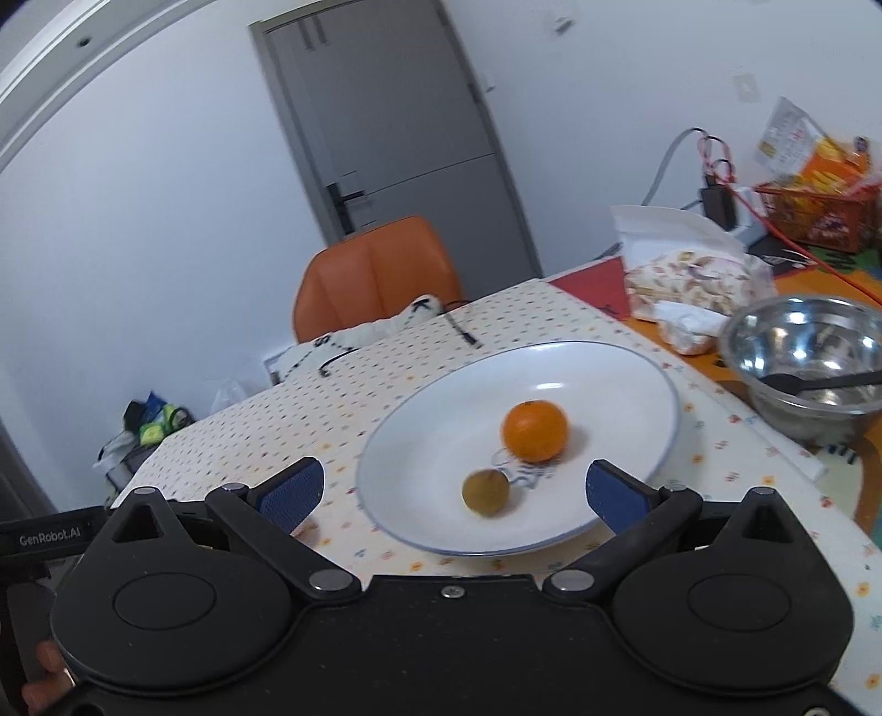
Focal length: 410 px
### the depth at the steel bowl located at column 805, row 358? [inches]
Close to 8 inches.

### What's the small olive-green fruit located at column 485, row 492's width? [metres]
0.03 metres wide.

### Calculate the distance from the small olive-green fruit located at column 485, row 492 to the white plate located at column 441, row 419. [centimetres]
Around 10 centimetres, point to point.

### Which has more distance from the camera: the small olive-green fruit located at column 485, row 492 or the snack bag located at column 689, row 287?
I think the snack bag.

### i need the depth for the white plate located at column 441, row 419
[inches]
Its depth is about 13 inches.

